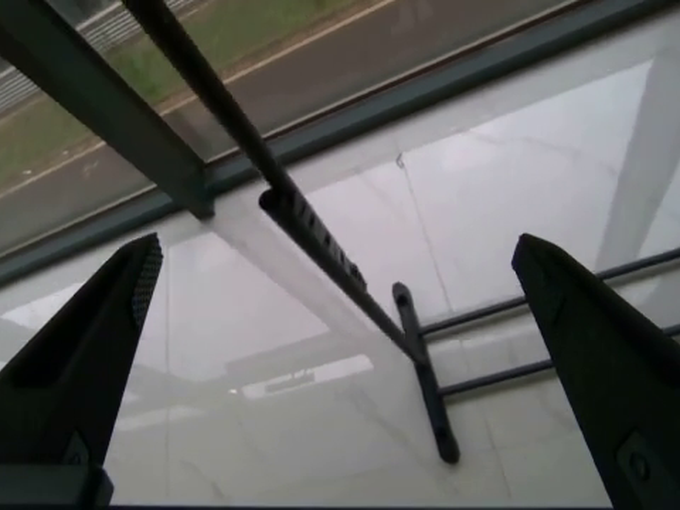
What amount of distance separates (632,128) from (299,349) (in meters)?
0.923

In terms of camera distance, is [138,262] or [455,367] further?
[455,367]

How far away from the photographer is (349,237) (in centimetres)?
122.7

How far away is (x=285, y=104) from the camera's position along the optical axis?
4.150ft

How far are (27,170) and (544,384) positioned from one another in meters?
1.383

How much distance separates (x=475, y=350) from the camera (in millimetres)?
1045

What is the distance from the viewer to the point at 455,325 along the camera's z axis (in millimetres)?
1065

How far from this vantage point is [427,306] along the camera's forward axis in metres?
1.111

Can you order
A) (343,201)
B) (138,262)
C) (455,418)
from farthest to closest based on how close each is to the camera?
(343,201) → (455,418) → (138,262)

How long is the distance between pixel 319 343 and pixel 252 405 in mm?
225

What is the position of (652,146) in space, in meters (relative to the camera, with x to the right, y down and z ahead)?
(0.682, -0.239, 1.087)

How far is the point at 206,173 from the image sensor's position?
136.2 cm

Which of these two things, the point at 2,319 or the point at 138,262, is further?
the point at 2,319

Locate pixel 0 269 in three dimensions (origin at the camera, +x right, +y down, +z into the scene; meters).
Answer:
(-1.120, 0.049, 1.422)

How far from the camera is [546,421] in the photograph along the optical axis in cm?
95.6

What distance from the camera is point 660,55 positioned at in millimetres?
1153

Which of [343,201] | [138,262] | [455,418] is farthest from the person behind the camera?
[343,201]

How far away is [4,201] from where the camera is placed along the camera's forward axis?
1.269 metres

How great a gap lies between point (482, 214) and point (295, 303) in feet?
1.670

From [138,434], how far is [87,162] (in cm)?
75.3

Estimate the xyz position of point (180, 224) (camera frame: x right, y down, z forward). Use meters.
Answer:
(-0.490, -0.093, 1.378)

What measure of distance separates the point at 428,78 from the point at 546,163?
375 millimetres

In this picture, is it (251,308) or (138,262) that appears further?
(251,308)
